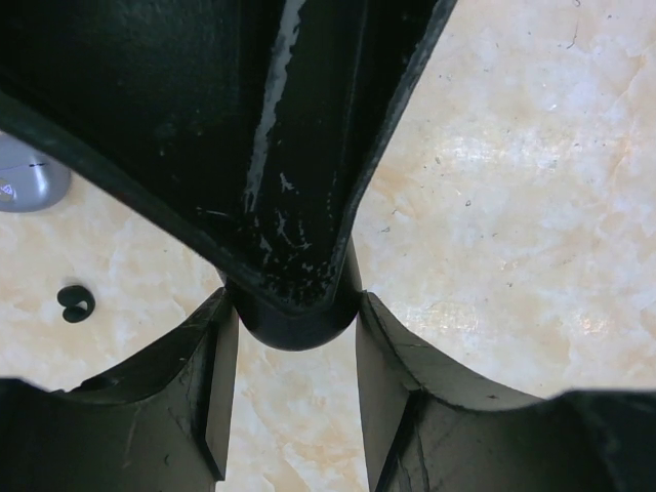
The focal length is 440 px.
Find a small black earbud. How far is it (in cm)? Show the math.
Pixel: (75, 297)
Opposite edges: (71, 286), (82, 320)
Size in the image = √((82 − 71)² + (320 − 286)²) = 36 px
Real size ≈ 2.5 cm
Distance from the camera = focal length × real size ÷ size in the image = 440 × 2.5 ÷ 36 = 30.6 cm
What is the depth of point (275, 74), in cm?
6.7
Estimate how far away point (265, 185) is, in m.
0.077
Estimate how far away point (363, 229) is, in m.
0.254
